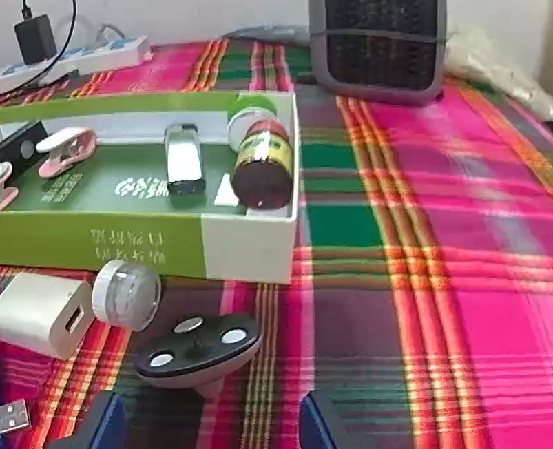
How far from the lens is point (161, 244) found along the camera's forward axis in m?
0.171

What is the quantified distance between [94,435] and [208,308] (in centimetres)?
9.2

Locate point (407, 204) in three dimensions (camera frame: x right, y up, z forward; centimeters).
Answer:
(7.4, 1.3, 23.3)

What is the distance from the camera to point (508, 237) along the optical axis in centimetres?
21.3

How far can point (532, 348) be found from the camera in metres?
0.155

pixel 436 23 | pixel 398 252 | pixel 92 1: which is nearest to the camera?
pixel 398 252

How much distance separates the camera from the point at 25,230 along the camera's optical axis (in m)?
0.168

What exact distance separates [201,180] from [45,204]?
9.5cm

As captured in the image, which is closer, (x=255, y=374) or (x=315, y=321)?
(x=255, y=374)

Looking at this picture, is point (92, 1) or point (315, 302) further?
point (92, 1)

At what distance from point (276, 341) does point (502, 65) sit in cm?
47.2

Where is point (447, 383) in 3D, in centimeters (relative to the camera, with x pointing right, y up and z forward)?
(6.7, -5.7, 14.3)

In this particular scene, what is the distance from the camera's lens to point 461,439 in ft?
0.410

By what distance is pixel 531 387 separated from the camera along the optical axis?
140 mm

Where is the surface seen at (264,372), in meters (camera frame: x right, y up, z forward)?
(-0.004, -0.054, 0.148)

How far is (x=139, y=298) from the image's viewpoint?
0.153m

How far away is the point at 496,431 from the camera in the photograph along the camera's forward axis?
12.6 cm

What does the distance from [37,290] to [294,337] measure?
0.108m

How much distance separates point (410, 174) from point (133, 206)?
0.169 meters

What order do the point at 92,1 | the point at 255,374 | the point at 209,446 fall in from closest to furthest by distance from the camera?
the point at 209,446 < the point at 255,374 < the point at 92,1

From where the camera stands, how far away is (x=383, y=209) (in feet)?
0.749

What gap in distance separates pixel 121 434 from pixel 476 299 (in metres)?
0.157
